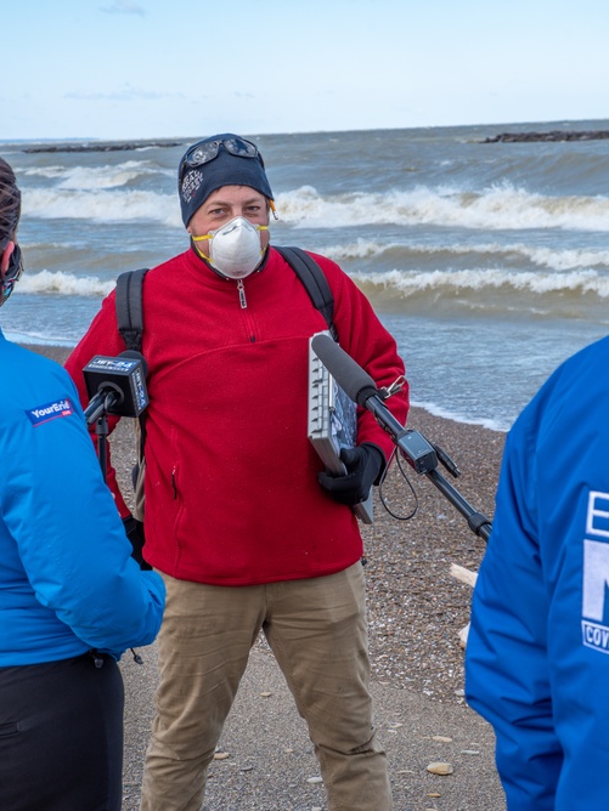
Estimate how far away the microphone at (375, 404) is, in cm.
255.9
